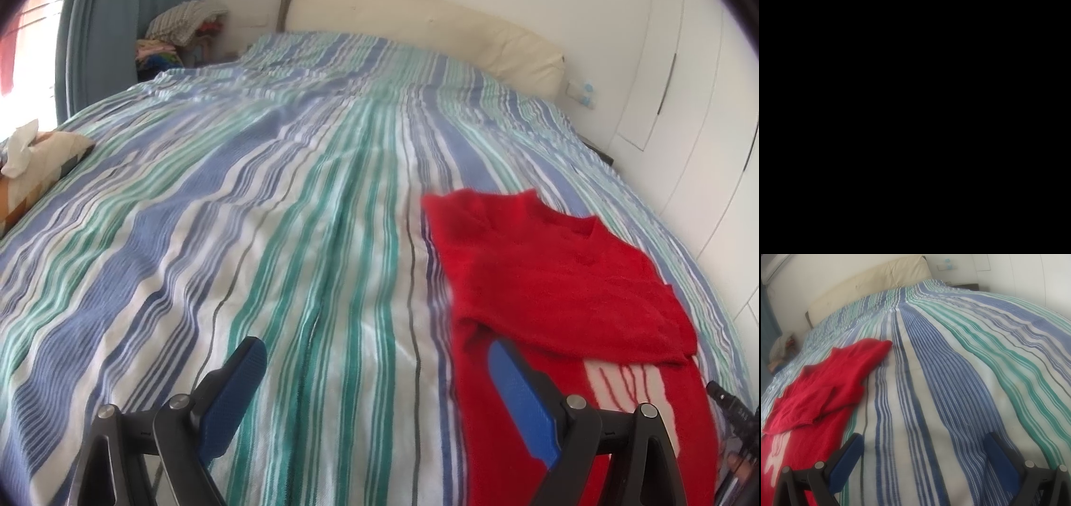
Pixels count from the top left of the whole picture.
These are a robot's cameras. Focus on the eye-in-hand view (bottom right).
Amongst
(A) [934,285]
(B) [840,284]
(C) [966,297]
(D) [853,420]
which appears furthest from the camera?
(B) [840,284]

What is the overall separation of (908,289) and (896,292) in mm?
115

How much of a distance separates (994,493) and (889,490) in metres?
0.07

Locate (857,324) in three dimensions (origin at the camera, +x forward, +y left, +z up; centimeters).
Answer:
(85.5, 39.7, 38.6)

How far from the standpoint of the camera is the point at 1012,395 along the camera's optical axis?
9.8 centimetres

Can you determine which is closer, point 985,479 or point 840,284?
point 985,479

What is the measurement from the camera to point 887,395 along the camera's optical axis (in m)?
0.14

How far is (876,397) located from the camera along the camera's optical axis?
5.80 inches

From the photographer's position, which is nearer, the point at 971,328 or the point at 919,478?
the point at 919,478

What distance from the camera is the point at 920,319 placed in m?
0.31

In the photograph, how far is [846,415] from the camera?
0.437 feet

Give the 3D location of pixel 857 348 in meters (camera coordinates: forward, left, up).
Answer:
(0.262, 0.117, 0.064)

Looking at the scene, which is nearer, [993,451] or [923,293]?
[993,451]

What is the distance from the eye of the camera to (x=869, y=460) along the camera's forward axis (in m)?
0.09

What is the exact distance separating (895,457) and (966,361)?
0.398 feet

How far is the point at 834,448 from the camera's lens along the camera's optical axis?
104 mm

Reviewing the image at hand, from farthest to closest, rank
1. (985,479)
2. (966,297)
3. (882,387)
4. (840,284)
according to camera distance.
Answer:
(840,284)
(966,297)
(882,387)
(985,479)

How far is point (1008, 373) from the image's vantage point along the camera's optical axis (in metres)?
0.12

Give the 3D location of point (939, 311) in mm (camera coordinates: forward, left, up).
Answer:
(316, -56, 170)

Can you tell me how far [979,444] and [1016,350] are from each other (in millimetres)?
126

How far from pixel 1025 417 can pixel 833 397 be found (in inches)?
7.88

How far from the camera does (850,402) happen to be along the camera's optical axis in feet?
0.46

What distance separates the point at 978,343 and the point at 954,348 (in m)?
0.03
